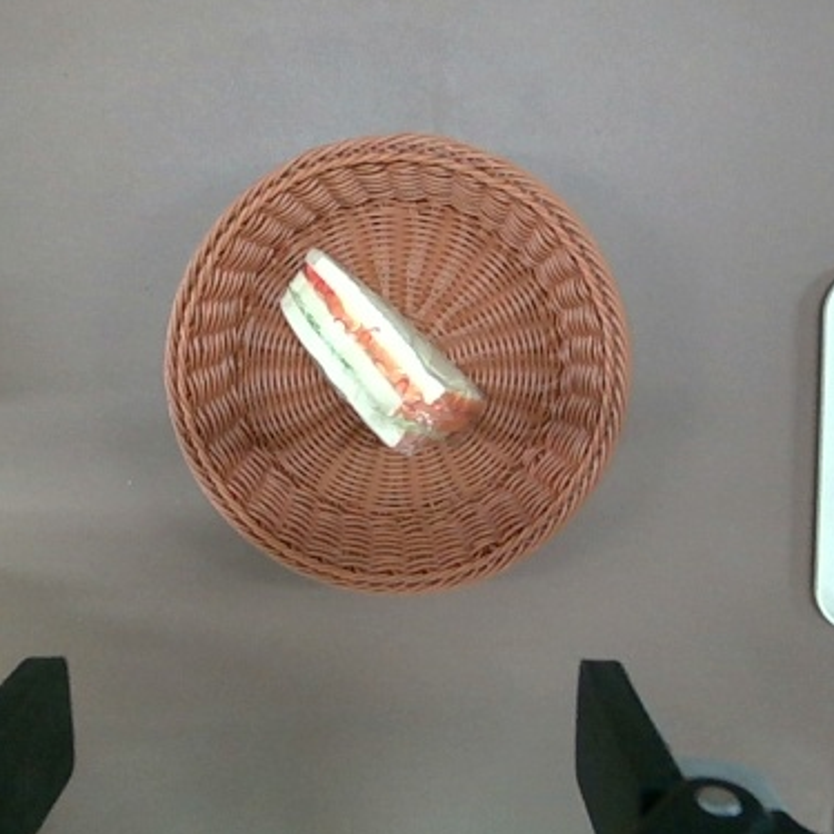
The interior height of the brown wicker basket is 4.6 centimeters.
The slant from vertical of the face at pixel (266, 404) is 86 degrees.
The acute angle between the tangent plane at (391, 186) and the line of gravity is 29 degrees.
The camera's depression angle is 79 degrees.
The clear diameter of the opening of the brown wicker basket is 27.4 centimeters.
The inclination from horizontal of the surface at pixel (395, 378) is 41 degrees.
